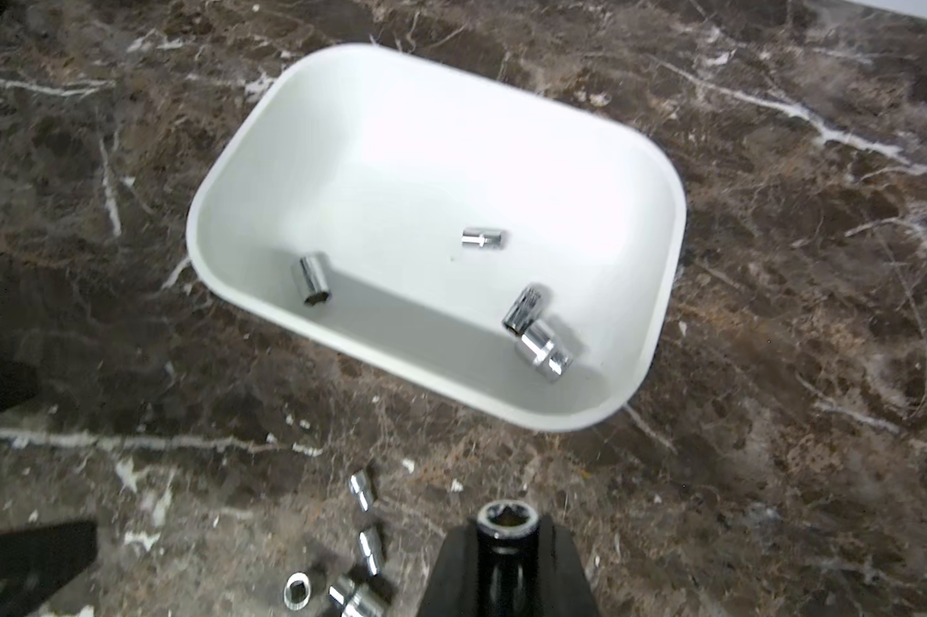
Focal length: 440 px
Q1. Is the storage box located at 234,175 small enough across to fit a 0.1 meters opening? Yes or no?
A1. no

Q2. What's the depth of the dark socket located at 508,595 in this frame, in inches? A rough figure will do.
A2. 3 inches

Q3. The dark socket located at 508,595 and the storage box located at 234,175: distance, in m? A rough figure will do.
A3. 0.24 meters

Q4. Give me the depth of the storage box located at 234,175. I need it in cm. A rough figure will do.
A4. 24 centimeters

